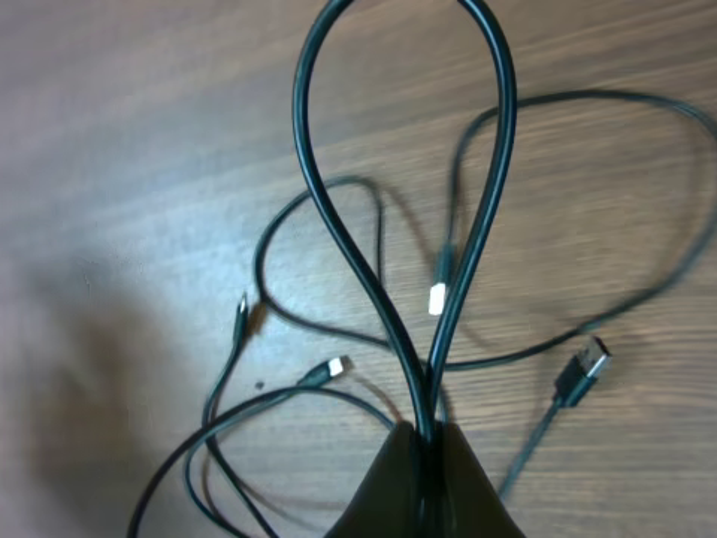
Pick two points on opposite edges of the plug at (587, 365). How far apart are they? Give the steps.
True size: about 3.2 cm
Opposite edges: (557, 401), (604, 346)
Apparent size = sqrt((604 - 557)^2 + (401 - 346)^2) = 72 px
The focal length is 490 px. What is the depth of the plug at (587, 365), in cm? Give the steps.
Distance = focal length * true size / apparent size = 490 * 3.2 / 72 = 21.8 cm
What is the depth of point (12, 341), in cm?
32.0
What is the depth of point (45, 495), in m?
0.31
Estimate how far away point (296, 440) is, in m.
0.26
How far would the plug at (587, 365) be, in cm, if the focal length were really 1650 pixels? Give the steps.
Distance = focal length * true size / apparent size = 1650 * 3.2 / 72 = 73.3 cm
